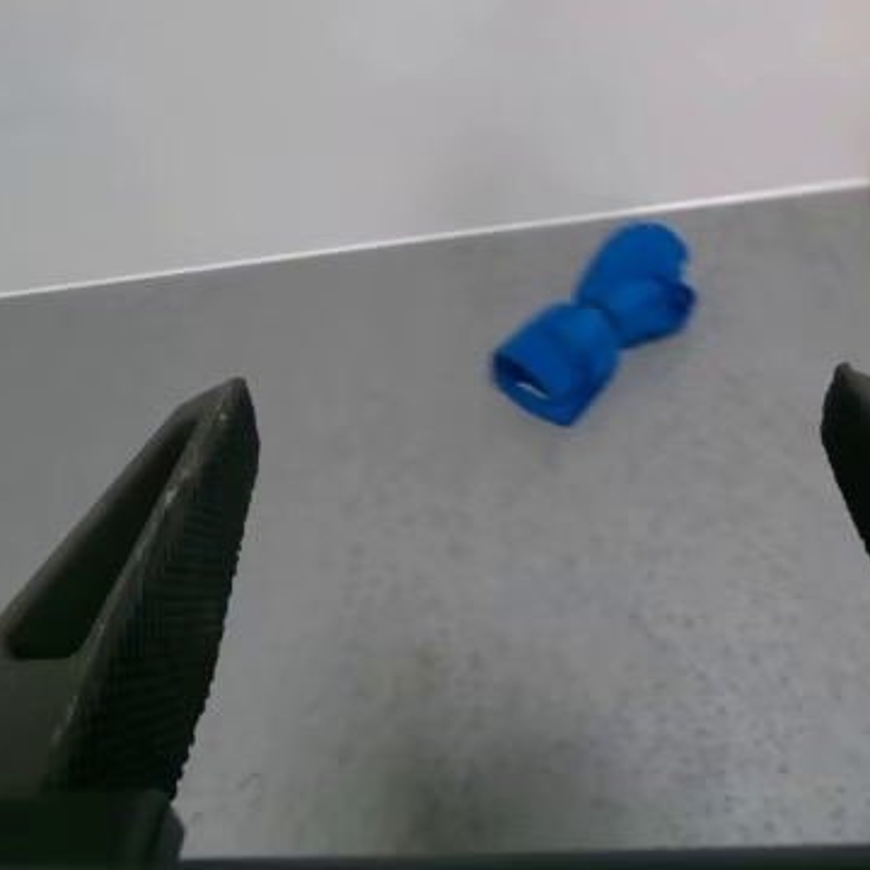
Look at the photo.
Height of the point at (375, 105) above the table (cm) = 12.8
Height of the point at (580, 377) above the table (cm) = 2.7
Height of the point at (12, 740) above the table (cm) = 34.8
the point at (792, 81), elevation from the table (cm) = 9.6
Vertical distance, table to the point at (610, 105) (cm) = 9.8
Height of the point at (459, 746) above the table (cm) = 0.0
